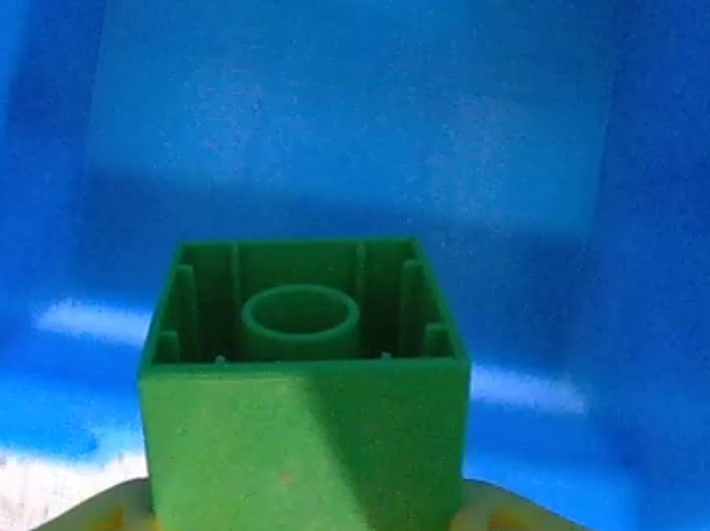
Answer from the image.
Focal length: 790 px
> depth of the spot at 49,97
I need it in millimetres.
~166 millimetres
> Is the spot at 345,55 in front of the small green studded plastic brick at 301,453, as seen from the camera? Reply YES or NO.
NO
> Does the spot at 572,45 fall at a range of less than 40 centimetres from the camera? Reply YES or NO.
YES
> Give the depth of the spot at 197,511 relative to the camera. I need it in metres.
~0.080 metres
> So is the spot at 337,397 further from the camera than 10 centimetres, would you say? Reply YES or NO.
NO
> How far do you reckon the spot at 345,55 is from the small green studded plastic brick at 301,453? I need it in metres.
~0.133 metres
